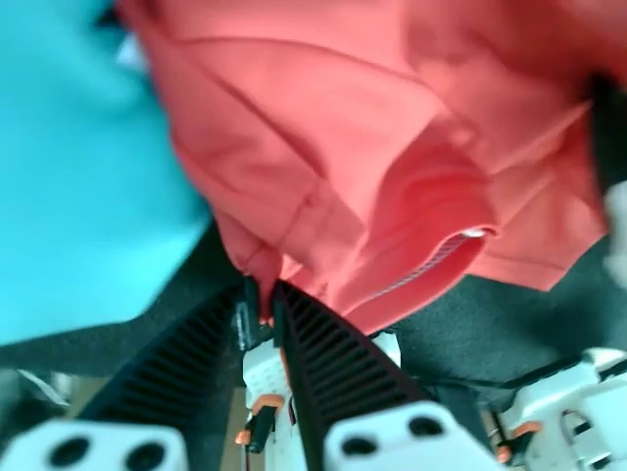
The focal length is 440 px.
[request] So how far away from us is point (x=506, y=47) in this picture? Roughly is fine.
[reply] 6 inches
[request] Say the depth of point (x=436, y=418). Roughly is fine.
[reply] 3 inches
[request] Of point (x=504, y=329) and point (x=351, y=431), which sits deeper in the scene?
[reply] Point (x=504, y=329)
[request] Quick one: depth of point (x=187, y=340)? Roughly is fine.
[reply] 4 inches
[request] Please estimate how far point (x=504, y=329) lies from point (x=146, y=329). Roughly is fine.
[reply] 8 inches
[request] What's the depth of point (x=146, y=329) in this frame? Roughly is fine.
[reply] 9 inches
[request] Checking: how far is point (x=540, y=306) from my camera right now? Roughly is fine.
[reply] 9 inches
